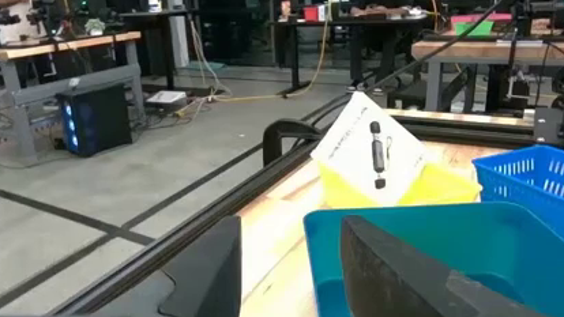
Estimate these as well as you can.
From the lens, point (196, 82) is about 4.92 metres away.
Measured from the camera, the farther of point (164, 215) and point (160, 38) is point (160, 38).
Between point (153, 248) and point (228, 144), the greater distance from the camera belongs to point (228, 144).
From where the picture was taken, point (559, 202) is about 0.42 metres away.
The picture puts point (368, 147) at a depth of 0.50 metres.
In the real scene, point (368, 147) and point (228, 144) are separated by 2.78 metres, point to point.
